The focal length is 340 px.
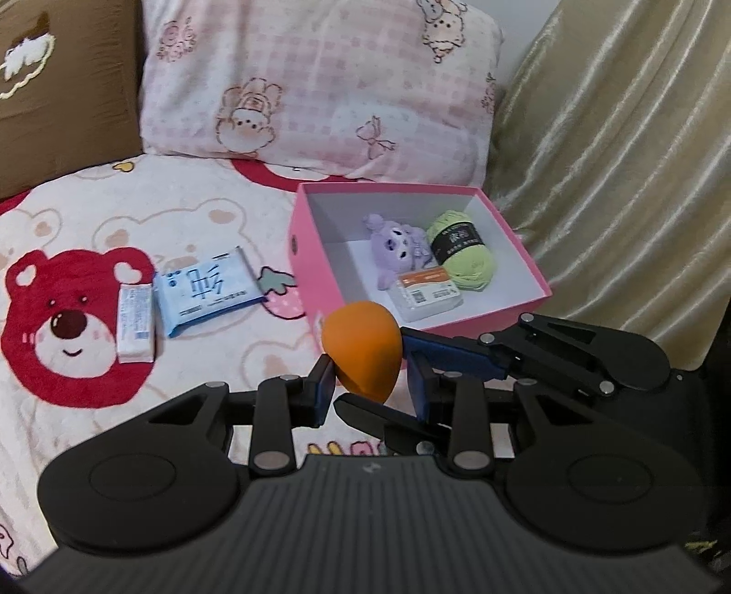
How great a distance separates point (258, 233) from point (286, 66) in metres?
0.26

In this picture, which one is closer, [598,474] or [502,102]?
[598,474]

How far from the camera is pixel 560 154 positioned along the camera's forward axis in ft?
2.41

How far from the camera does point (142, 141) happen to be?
0.43 m

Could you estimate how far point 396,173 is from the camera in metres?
0.58

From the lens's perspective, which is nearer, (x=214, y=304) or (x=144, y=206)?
(x=214, y=304)

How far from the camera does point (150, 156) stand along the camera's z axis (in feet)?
1.47

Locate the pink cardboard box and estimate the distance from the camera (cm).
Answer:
(315,270), 34.3 cm

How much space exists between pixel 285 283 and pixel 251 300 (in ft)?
0.17

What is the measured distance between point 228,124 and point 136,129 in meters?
0.16

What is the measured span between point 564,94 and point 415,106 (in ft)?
1.53

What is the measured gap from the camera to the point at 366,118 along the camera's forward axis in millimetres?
513

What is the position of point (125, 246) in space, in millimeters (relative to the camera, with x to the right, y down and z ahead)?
(-314, -45, 358)

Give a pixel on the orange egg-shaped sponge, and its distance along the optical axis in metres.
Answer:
(363, 350), 0.147 metres

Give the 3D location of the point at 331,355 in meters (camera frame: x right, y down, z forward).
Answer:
(-0.017, 0.032, 0.148)

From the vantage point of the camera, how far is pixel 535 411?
7.3 centimetres

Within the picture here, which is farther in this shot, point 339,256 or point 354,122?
point 354,122

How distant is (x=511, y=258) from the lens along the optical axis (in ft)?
1.50

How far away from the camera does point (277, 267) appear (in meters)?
0.42
